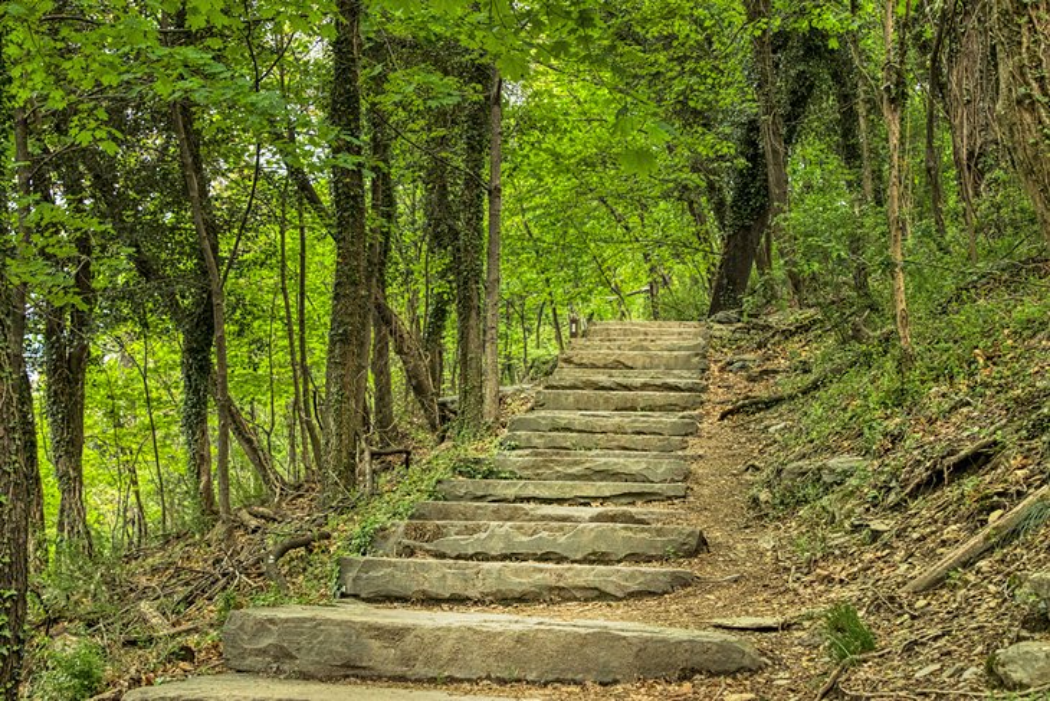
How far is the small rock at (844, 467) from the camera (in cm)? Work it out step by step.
Endpoints: (820, 472), (867, 463)
True size ≈ 36.5 cm
Apparent size = √((867 − 820)² + (472 − 463)²) = 48 px
Focal length ≈ 810 px
Depth = focal length × true size / apparent size = 810 × 36.5 / 48 = 615.9 cm
